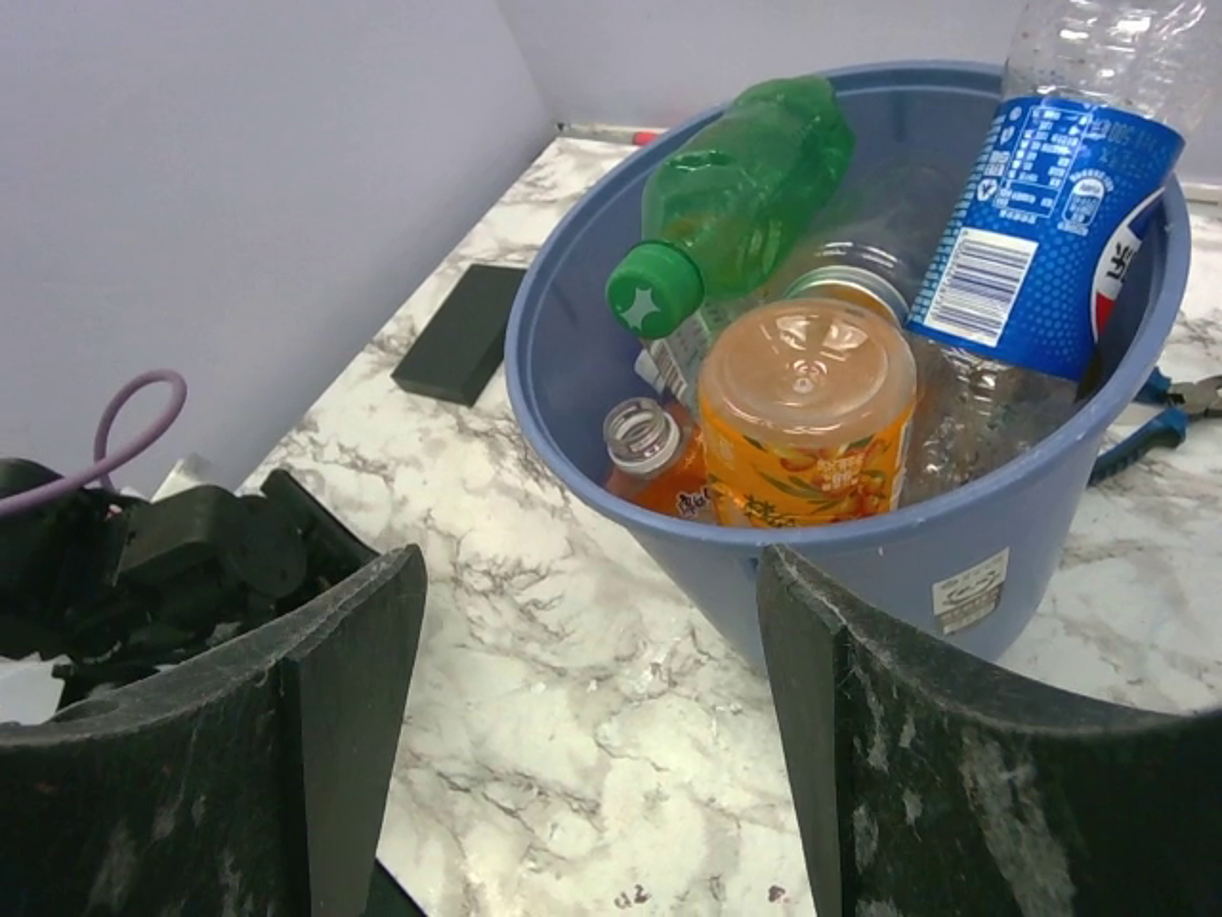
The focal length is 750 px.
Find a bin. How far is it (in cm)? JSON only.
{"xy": [978, 549], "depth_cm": 25.1}
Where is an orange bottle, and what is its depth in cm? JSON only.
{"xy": [655, 447], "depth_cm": 30.8}
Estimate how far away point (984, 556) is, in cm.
25.8
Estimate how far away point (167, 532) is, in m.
0.369
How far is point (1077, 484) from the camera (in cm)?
26.0
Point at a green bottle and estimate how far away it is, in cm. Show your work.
Position in the image: (728, 205)
Endpoints: (676, 153), (781, 258)
Apparent size = √((781 − 676)² + (258 − 153)²) = 148 px
Physical size ≈ 5.6 cm
Distance from the camera = focal length × physical size ÷ apparent size = 750 × 5.6 ÷ 148 = 28.4 cm
